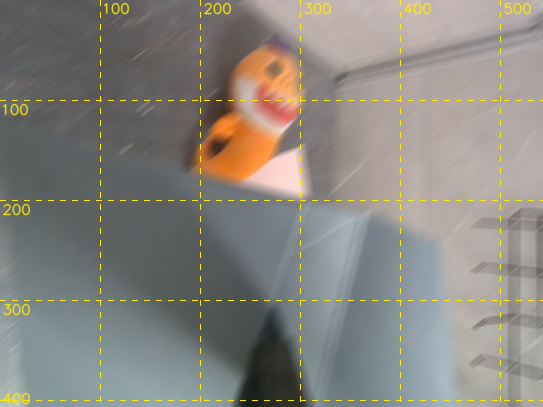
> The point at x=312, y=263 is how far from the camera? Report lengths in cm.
I'd say 9.3 cm.
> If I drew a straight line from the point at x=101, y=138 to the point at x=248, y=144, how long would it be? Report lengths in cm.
Roughly 18.5 cm.
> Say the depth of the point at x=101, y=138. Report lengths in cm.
Maybe 35.2 cm.
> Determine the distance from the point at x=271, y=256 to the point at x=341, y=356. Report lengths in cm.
approx 3.4 cm
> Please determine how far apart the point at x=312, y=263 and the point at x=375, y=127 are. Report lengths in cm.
Approximately 75.0 cm.
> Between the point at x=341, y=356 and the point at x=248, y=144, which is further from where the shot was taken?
My answer is the point at x=248, y=144.
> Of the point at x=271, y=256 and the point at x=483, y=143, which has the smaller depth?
The point at x=271, y=256, I think.
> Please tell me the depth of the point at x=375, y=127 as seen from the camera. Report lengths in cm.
Around 77.8 cm.
